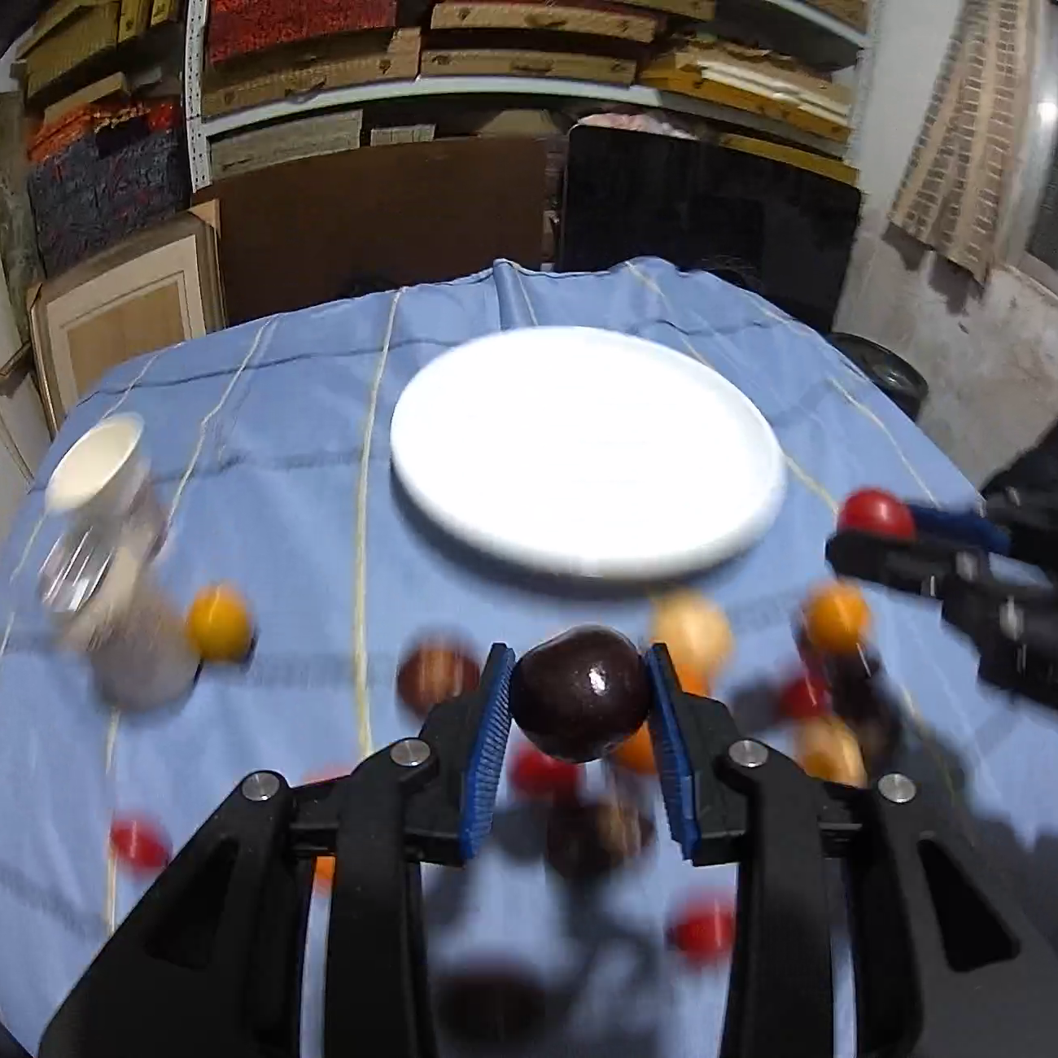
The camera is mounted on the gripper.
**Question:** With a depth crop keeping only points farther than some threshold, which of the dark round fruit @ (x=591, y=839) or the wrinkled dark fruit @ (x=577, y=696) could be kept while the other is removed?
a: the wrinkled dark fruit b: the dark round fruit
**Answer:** b

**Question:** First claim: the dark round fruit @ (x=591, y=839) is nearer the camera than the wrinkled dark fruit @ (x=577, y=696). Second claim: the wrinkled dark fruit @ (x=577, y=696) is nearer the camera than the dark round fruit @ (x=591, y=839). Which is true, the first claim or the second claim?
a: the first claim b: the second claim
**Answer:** b

